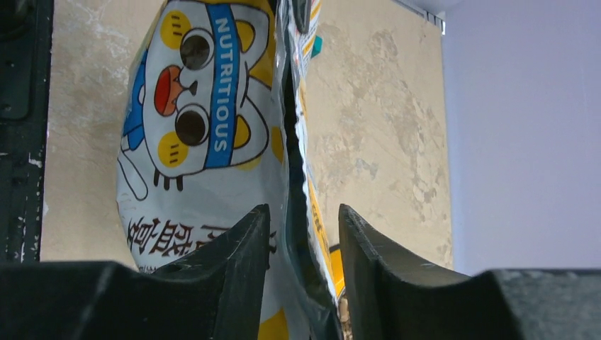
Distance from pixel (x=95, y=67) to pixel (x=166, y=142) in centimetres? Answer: 20.5
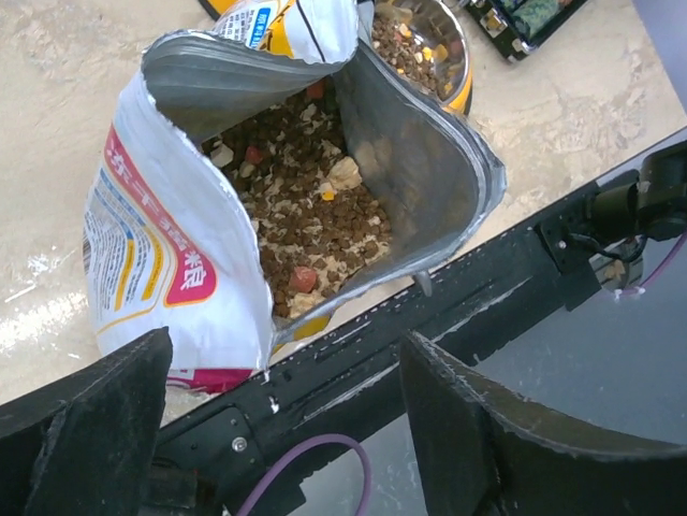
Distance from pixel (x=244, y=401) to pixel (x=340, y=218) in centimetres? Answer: 22.5
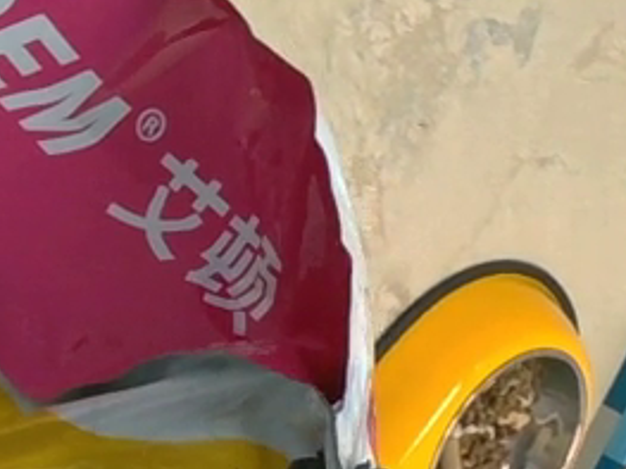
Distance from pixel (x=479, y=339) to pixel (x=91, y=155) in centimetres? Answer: 40.7
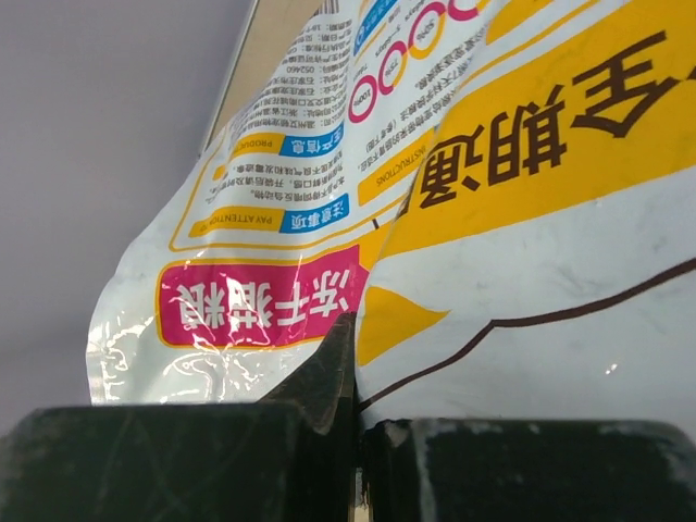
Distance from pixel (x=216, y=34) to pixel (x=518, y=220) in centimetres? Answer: 52.5
